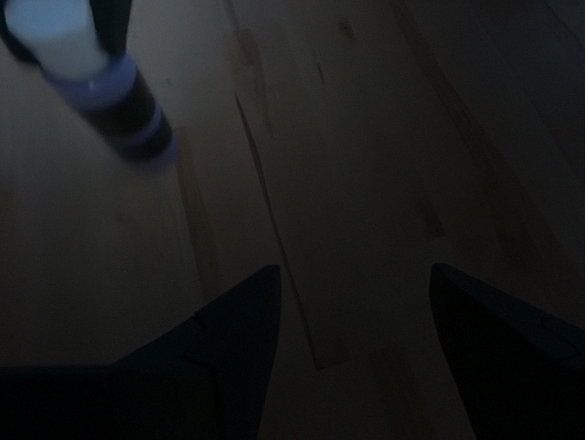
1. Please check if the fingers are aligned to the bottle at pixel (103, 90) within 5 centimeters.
No
